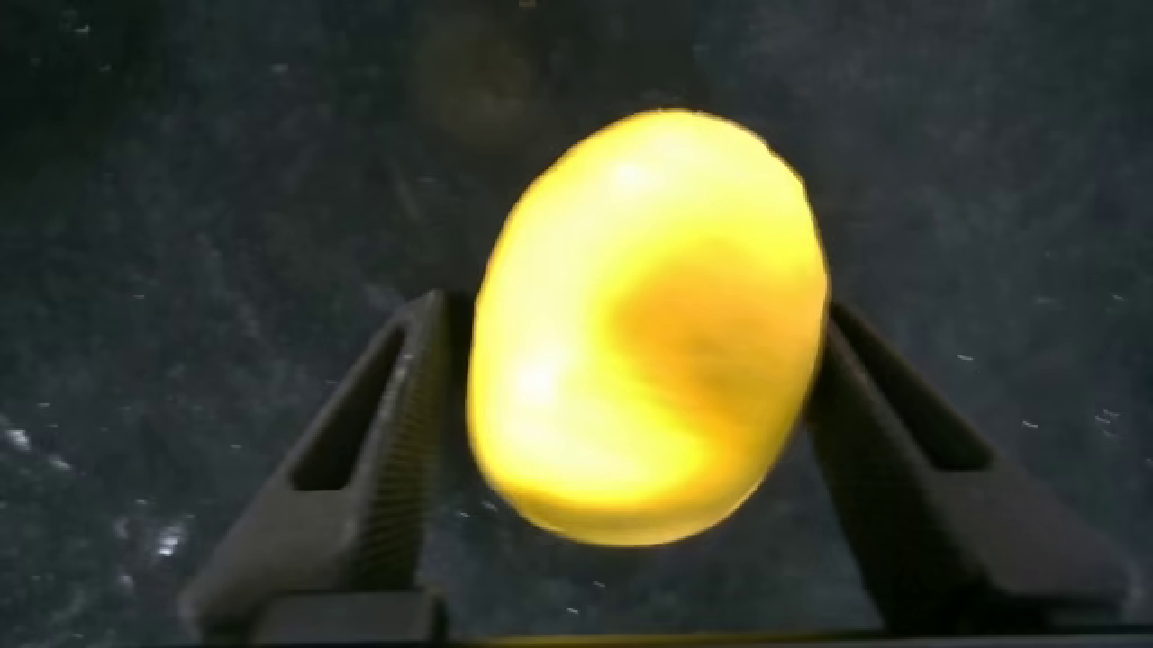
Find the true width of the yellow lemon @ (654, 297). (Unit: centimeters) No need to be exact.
5 centimeters
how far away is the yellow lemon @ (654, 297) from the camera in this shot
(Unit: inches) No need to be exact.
3 inches
